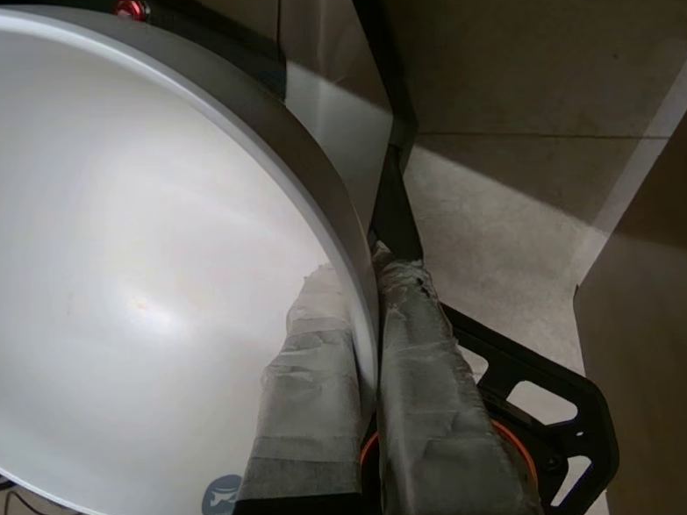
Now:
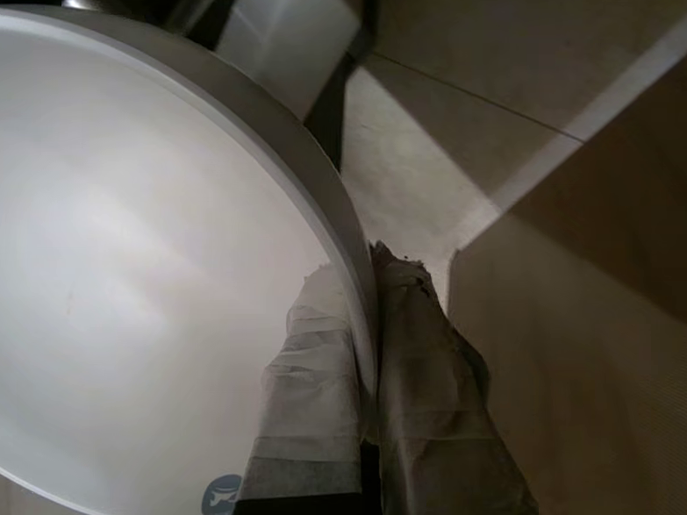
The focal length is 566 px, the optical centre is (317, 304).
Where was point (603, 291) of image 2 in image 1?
out of view
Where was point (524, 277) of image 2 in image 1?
[646, 291]
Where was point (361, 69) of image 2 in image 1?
[419, 150]
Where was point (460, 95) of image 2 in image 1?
[524, 140]
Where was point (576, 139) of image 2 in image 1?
[660, 139]
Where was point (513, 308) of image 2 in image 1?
[645, 326]
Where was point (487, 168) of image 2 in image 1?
[579, 198]
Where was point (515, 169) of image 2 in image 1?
[608, 189]
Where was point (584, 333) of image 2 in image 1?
out of view
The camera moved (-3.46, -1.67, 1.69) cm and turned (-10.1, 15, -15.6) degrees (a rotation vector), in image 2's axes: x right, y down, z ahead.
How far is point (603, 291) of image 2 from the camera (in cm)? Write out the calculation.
Same point in image 1: out of view, so can't triangulate
Depth by eye ≈ 40.5 cm
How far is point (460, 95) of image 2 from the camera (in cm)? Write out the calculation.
Same point in image 1: (524, 140)
Lens distortion: small
Without the rotation = (524, 140) rotated by (10.1, -15, 15.6) degrees = (425, 85)
Disparity in x = 425 - 460 = -35 px
Pixels from centre = 425 - 317 = 108 px
Depth = (focal length * move right - pixels from centre * move ahead) / disparity = (566 * (-3.46) - 108 * 1.69) / (-35) = (-1958.36 - 182.52) / (-35) = -2140.88 / (-35) = 61.2 cm
